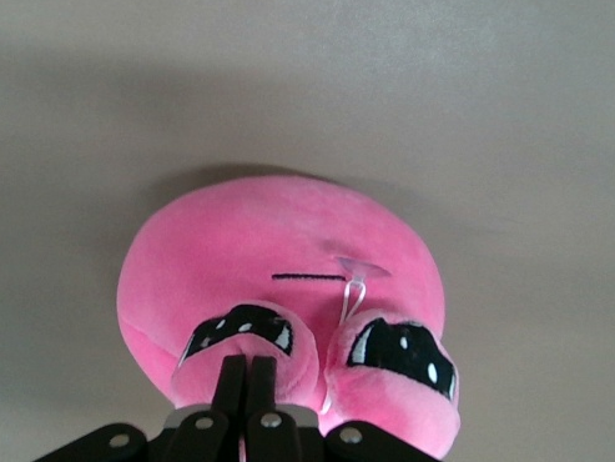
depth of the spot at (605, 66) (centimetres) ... 31.8
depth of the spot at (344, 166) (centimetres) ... 33.2
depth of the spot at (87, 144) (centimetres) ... 31.6
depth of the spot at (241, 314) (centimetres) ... 17.2
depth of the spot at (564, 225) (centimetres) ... 35.7
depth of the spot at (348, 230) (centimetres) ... 22.9
